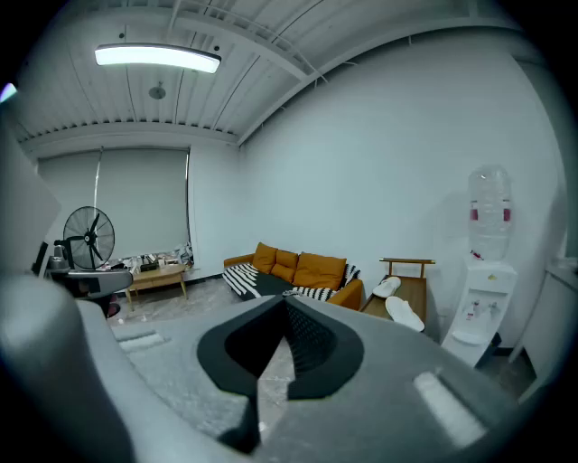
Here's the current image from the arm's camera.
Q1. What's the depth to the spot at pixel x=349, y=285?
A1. Approximately 1.02 m.

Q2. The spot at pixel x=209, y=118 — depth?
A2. Approximately 1.81 m.

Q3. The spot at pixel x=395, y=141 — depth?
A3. Approximately 0.80 m.

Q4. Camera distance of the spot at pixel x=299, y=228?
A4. Approximately 1.62 m.

